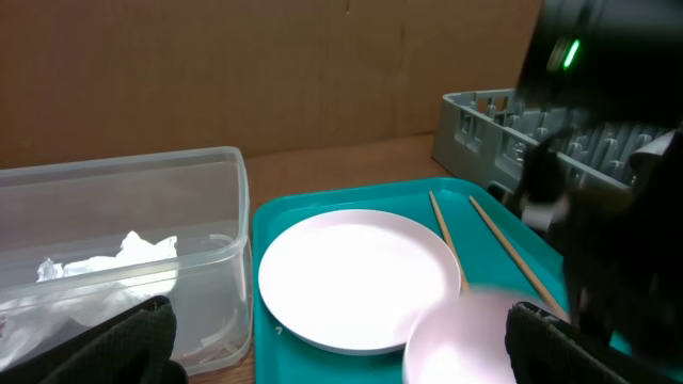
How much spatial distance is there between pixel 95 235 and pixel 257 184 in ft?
0.697

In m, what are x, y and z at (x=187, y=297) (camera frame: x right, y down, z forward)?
(-0.104, 0.069, 0.230)

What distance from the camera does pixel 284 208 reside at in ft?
1.445

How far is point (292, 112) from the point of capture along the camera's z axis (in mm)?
590

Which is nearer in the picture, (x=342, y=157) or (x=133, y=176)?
(x=133, y=176)

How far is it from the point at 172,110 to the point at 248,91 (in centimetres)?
12.0

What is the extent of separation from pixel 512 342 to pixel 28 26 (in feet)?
2.037

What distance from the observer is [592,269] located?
0.165 m

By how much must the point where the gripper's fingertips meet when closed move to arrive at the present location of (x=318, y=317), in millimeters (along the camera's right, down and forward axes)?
(-19, 72, 200)

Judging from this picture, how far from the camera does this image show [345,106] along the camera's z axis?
0.611 metres

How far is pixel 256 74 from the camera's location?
544 millimetres

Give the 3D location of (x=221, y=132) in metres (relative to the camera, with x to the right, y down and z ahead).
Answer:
(-0.200, -0.100, 0.573)

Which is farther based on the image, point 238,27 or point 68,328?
point 238,27

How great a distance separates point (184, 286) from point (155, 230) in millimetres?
197

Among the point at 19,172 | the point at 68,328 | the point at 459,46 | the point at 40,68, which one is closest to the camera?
the point at 68,328

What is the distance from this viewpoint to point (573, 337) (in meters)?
0.072

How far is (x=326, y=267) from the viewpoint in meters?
0.349

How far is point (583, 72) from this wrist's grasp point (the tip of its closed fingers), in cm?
12.9

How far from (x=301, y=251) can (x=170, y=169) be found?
15.9cm

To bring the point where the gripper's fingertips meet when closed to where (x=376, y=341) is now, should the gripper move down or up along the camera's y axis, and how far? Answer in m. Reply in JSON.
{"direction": "down", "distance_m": 0.084}

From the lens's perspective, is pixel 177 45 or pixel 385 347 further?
pixel 177 45

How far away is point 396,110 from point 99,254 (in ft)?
1.652

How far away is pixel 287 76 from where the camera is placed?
22.01 inches

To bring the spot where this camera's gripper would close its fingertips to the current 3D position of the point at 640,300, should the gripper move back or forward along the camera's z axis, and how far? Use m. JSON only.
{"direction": "forward", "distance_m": 0.050}

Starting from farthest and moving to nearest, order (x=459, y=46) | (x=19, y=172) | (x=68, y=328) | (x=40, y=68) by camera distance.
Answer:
(x=459, y=46) → (x=40, y=68) → (x=19, y=172) → (x=68, y=328)

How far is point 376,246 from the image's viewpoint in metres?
0.374

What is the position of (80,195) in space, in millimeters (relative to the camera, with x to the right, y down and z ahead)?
(-262, 2, 343)
